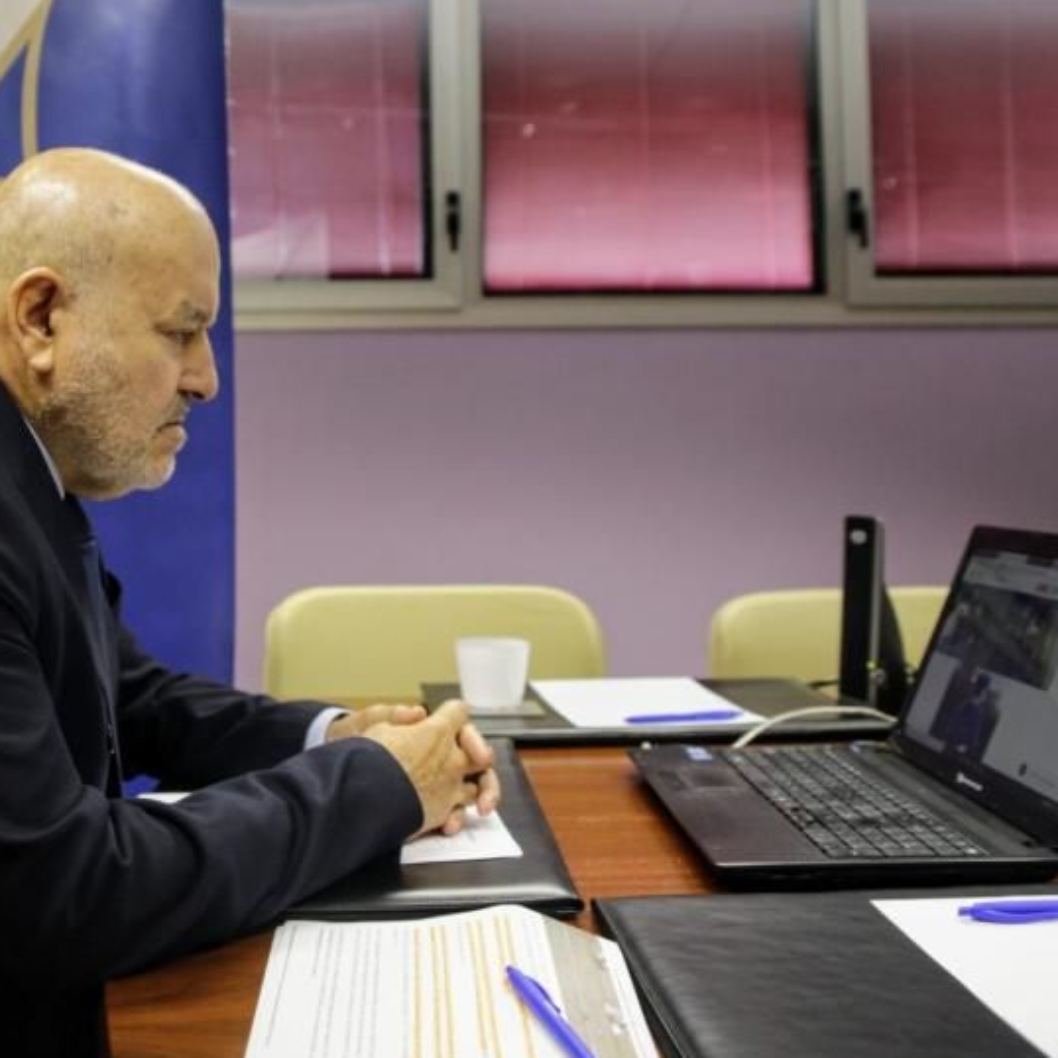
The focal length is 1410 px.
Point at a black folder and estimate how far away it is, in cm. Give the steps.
Position in the image: (461, 880)
Opposite edges: (288, 915), (555, 844)
Apparent size = √((555 - 288)² + (915 - 844)²) = 276 px
True size ≈ 18.5 cm
Depth = focal length × true size / apparent size = 1410 × 18.5 / 276 = 94.5 cm
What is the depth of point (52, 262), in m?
1.088
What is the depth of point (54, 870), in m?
0.828
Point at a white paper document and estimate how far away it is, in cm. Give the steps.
Position in the image: (441, 998)
Opposite edges: (260, 998), (634, 998)
Apparent size = 634 - 260 = 374 px
True size ≈ 20.8 cm
Depth = focal length × true size / apparent size = 1410 × 20.8 / 374 = 78.4 cm
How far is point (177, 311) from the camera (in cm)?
113.0
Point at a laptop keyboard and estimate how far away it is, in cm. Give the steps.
Position in the image: (846, 805)
Opposite edges: (724, 754), (982, 852)
Apparent size = √((982 - 724)² + (852 - 754)²) = 276 px
True size ≈ 21.2 cm
Depth = focal length × true size / apparent size = 1410 × 21.2 / 276 = 108.3 cm
